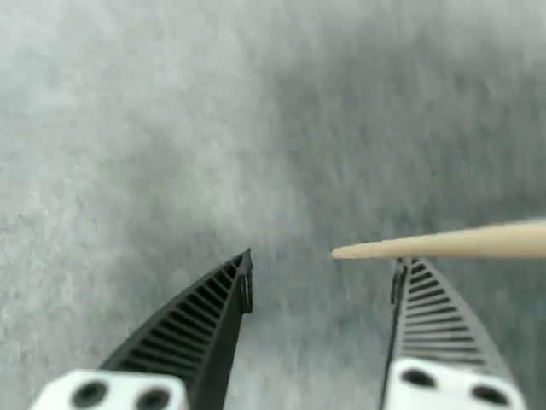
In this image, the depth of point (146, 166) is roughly 214 millimetres.
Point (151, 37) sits 232 millimetres from the camera.
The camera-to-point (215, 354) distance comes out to 91 millimetres.
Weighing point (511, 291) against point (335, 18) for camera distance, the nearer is point (511, 291).
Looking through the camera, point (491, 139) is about 151 millimetres away.
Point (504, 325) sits 139 millimetres from the camera.
